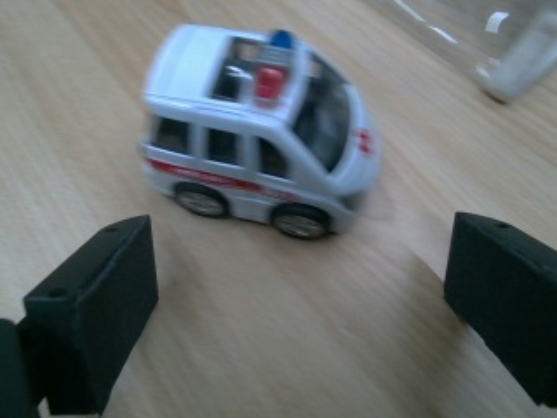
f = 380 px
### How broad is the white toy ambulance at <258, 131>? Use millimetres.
61mm.

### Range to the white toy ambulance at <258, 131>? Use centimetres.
8.3cm.

